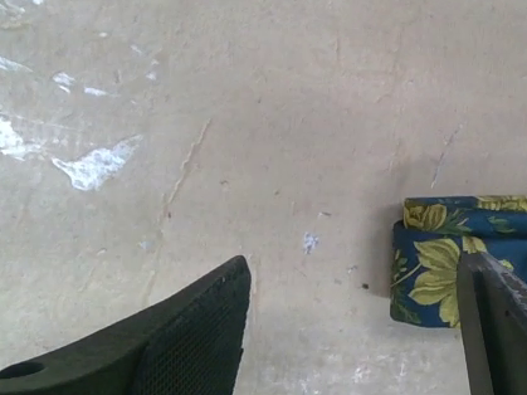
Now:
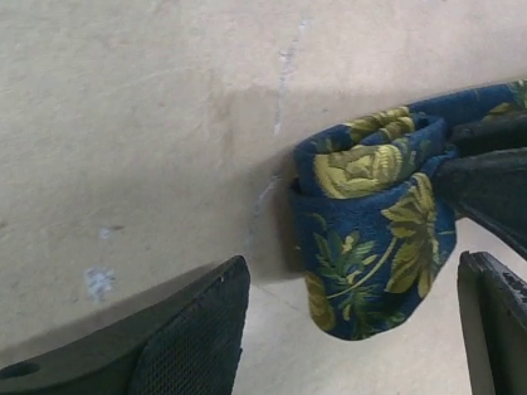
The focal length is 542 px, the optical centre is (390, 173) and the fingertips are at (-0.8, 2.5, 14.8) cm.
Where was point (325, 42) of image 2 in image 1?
[475, 137]
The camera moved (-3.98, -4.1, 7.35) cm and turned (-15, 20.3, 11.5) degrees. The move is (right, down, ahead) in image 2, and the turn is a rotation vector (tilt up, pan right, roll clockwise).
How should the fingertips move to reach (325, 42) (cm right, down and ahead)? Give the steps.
Match in image 1: (475, 137)
Lens distortion: small
Corrected for the turn = (475, 137) rotated by (15, -20.3, -11.5) degrees = (255, -11)
Disparity in x = 255 - 325 = -70 px
Pixels from centre = 255 - 390 = -135 px
Depth = (focal length · move right - pixels from centre · move ahead) / disparity = (542 · (-3.98) - (-135) · 7.35) / (-70) = (-2157.16 - (-992.25)) / (-70) = -1164.91 / (-70) = 16.6 cm
Right of the camera = (x - centre x) · depth / focal length = (325 - 390) · 16.6 / 542 = -2.0 cm
Down from the camera = (y - centre y) · depth / focal length = (42 - 173) · 16.6 / 542 = -4.0 cm
Offset = (right, down, depth) - fingertips = (-2.0, -4.0, 16.6) - (-0.8, 2.5, 14.8) = (-1.2, -6.5, 1.8) cm
Is that point where the fingertips would close? no
